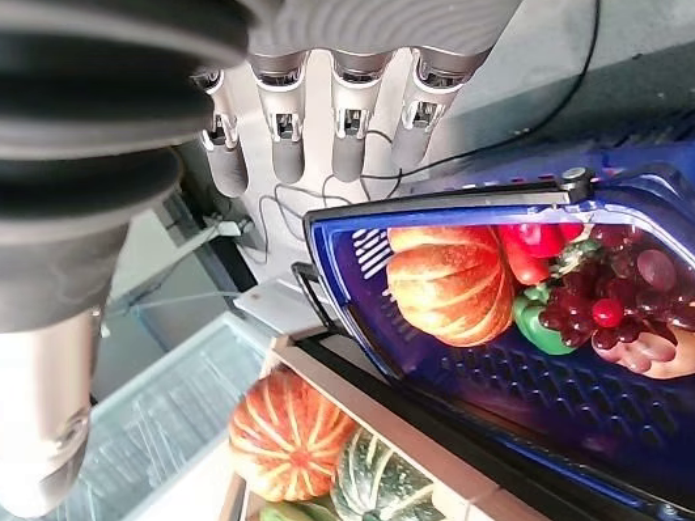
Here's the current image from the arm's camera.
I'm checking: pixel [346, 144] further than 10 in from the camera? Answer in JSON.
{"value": false}

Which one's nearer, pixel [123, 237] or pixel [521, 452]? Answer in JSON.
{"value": "pixel [123, 237]"}

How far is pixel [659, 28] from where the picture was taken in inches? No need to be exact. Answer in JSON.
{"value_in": 19}

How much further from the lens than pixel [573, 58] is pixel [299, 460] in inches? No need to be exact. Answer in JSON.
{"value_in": 4}

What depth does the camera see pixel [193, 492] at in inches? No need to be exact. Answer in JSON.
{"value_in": 37}

